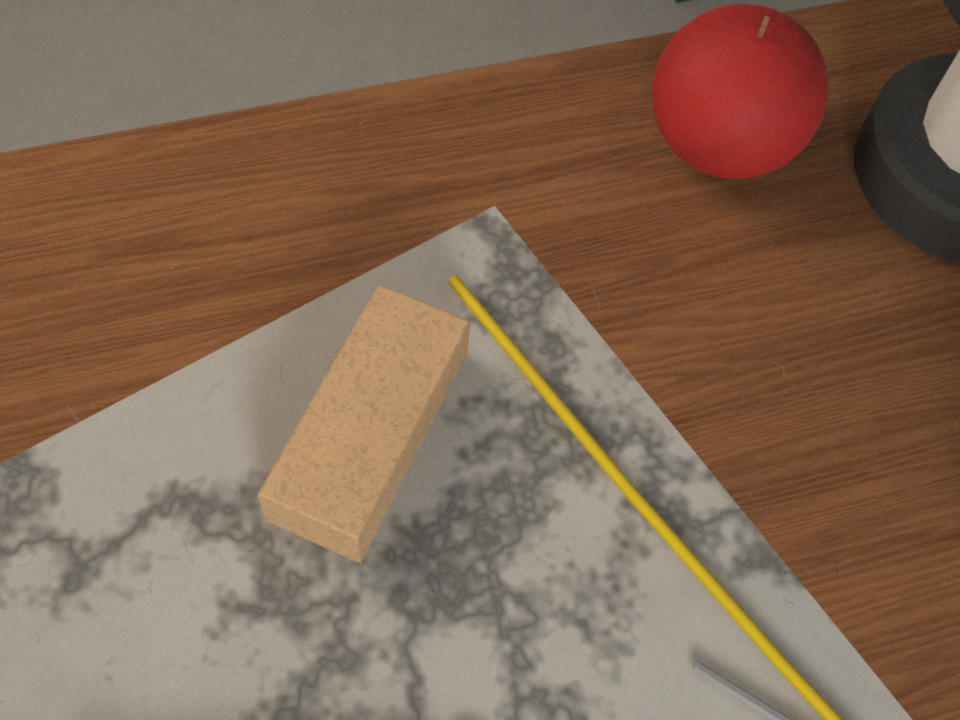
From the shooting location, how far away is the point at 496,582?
46.0cm

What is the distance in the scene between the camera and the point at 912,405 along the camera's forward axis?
0.510m

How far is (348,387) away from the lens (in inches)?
18.27

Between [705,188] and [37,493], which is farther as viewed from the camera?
[705,188]

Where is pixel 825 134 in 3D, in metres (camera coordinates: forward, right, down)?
(0.581, 0.175, -0.114)

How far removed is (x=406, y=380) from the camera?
18.39 inches

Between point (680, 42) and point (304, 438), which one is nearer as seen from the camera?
point (304, 438)

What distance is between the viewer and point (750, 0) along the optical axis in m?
1.645

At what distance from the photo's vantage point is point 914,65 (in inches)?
22.03

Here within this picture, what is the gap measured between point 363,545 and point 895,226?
0.295 m

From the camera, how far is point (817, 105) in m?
0.518

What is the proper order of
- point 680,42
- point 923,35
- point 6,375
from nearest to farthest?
point 6,375
point 680,42
point 923,35

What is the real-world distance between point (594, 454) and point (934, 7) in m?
0.339

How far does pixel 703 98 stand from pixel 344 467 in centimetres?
22.8

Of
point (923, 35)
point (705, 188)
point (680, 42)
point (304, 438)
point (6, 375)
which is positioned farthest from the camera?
point (923, 35)

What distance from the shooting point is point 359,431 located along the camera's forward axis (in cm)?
45.5

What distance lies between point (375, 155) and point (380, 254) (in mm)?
58

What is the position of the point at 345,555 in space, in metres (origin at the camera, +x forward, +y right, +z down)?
(0.459, -0.054, 0.078)

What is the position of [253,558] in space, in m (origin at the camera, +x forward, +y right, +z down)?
(0.459, -0.090, 0.079)

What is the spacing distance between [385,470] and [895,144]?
0.934ft

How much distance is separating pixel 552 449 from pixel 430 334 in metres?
0.072

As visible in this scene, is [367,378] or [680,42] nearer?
[367,378]

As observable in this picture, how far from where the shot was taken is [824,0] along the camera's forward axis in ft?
5.424
